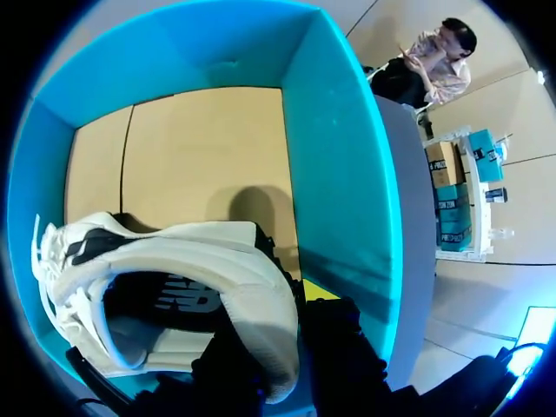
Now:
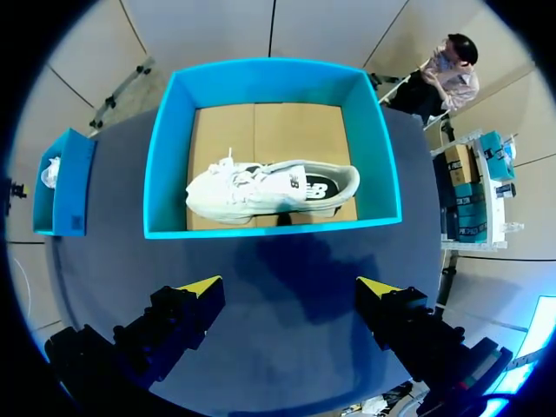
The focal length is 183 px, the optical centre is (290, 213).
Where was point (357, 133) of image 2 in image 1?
[310, 137]
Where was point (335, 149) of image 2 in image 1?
[266, 172]
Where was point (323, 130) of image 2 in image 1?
[243, 135]
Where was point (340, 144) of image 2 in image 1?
[276, 160]
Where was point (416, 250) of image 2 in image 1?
[404, 311]
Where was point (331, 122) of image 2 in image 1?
[262, 114]
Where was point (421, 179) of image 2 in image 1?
[419, 205]
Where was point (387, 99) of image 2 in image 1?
hidden
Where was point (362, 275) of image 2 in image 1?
hidden
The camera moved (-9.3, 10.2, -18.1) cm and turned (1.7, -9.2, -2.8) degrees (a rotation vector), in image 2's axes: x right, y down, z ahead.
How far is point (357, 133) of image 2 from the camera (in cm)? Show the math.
In image 1: (310, 137)
Lens distortion: too large to triangulate
Depth by eye ≈ 33.7 cm
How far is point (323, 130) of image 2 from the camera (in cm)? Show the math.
In image 1: (243, 135)
Lens distortion: too large to triangulate
Depth by eye ≈ 38.0 cm
